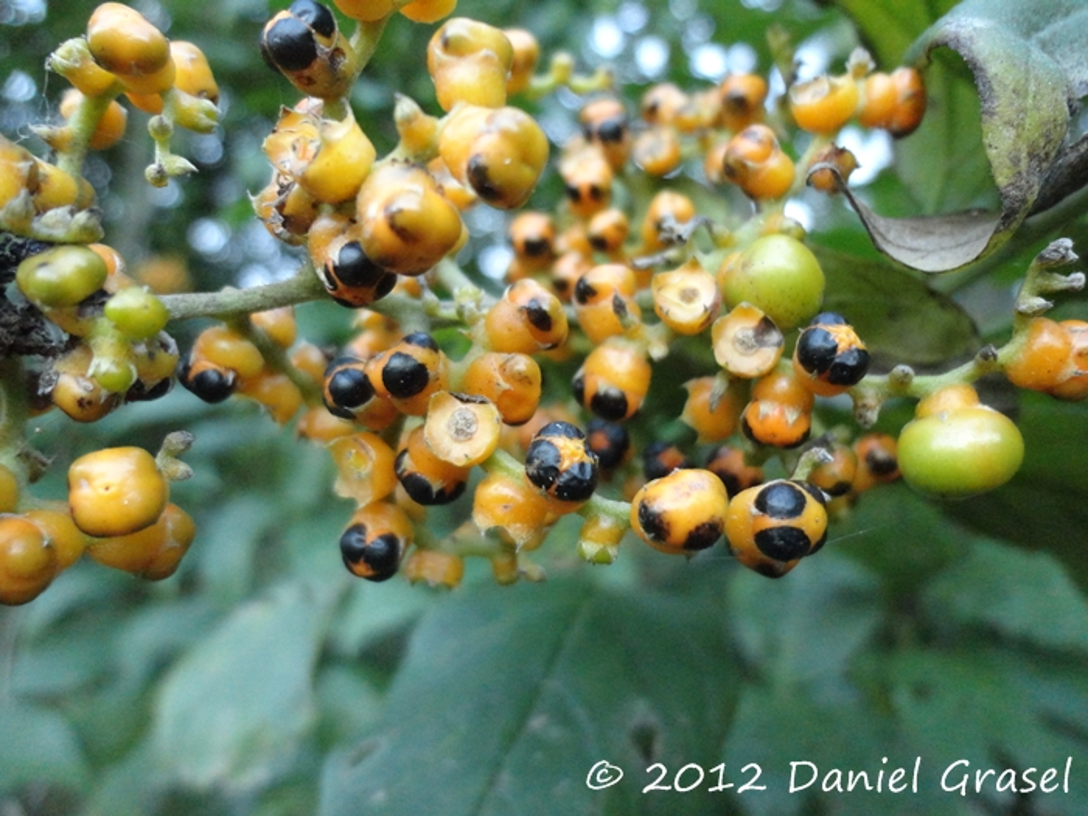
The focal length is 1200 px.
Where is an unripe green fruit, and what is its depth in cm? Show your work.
Position in the image: (959, 451)
Edge pixels: (899, 459), (1023, 443)
Apparent span = sqrt((1023 - 899)^2 + (459 - 443)^2) = 125 px
Actual span: about 1.1 cm
Distance = focal length * actual span / apparent span = 1200 * 1.1 / 125 = 10.6 cm
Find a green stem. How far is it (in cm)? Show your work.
Position in the image: (246, 299)
Edge pixels: (167, 308), (322, 286)
Apparent span = sqrt((322 - 167)^2 + (308 - 286)^2) = 157 px
Actual span: about 1.4 cm
Distance = focal length * actual span / apparent span = 1200 * 1.4 / 157 = 10.7 cm
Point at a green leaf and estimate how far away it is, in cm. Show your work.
Position in the image: (543, 704)
Edge pixels: (328, 763), (732, 658)
Apparent span = sqrt((732 - 328)^2 + (763 - 658)^2) = 417 px
Actual span: about 5.5 cm
Distance = focal length * actual span / apparent span = 1200 * 5.5 / 417 = 15.8 cm
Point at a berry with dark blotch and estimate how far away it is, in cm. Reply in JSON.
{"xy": [681, 512], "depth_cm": 10.2}
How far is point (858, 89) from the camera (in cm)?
13.1
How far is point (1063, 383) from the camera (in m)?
0.106
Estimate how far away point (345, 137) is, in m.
0.101
